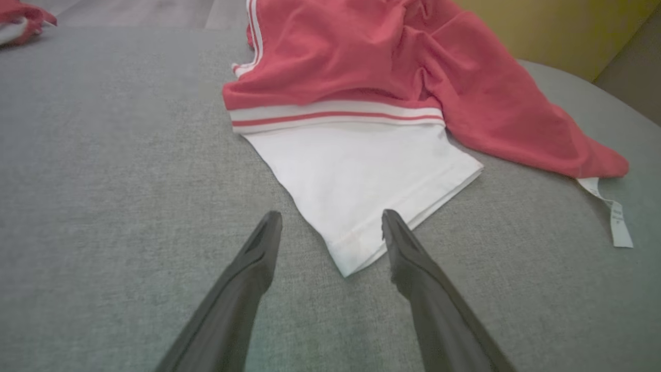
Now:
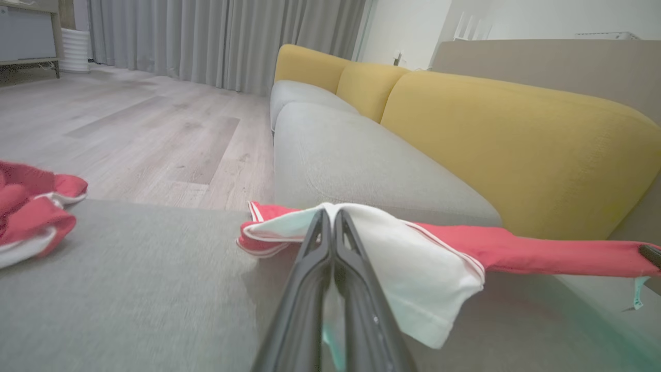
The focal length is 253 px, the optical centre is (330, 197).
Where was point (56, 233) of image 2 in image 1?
[28, 22]
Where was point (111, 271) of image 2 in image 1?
[78, 43]
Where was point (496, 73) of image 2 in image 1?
out of view
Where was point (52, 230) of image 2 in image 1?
[24, 20]
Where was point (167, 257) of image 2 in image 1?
[123, 36]
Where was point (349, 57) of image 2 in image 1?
out of view
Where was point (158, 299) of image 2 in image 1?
[116, 52]
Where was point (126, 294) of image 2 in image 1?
[91, 51]
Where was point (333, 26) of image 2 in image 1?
out of view
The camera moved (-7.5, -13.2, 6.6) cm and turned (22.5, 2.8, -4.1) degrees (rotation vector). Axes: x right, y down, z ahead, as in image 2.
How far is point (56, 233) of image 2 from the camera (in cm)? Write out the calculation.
Same point in image 1: (28, 22)
Lens distortion: too large to triangulate
Depth by eye ≈ 19.8 cm
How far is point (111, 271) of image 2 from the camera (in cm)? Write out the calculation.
Same point in image 1: (78, 43)
Lens distortion: too large to triangulate
Depth by eye ≈ 19.8 cm
